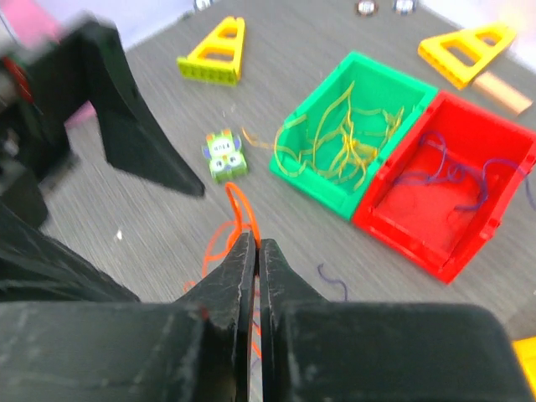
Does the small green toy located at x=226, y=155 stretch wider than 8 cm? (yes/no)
no
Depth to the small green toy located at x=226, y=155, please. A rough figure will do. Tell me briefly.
About 49 cm from the camera.
